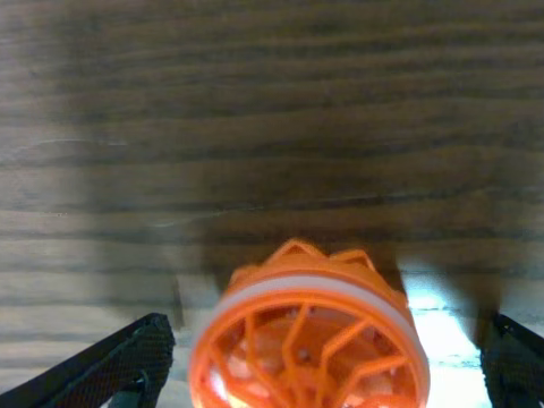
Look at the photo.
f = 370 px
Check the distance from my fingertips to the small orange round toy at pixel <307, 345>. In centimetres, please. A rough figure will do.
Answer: 2
